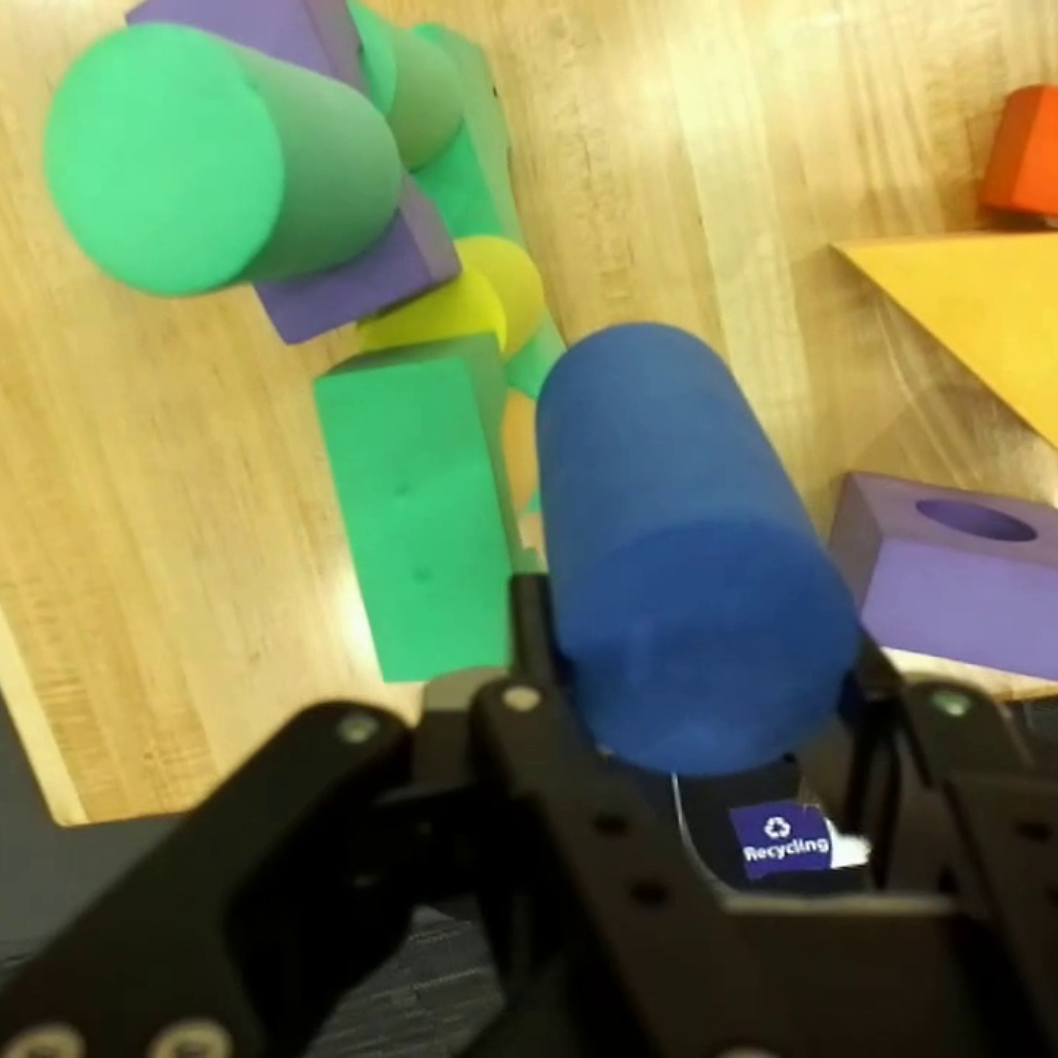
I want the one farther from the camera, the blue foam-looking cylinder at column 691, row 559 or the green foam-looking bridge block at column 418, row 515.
The green foam-looking bridge block.
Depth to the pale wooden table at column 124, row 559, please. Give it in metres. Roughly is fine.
0.49 metres.
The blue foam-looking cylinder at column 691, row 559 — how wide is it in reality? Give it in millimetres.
36 millimetres.
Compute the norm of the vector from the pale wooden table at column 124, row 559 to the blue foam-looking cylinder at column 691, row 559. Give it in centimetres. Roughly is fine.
39 centimetres.
